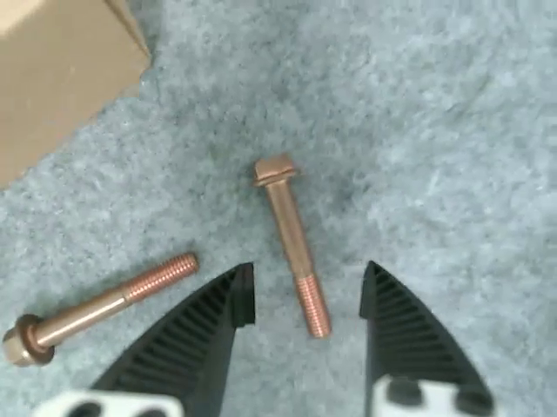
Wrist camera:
In this image, the depth of the surface at <392, 315> is roughly 10cm.
Taking the surface at <431, 333> as the reference, the surface at <150, 82> is farther away by 7cm.
The 3D distance between the loose bolt seen at <291, 239> and the surface at <50, 85> comes to 10cm.
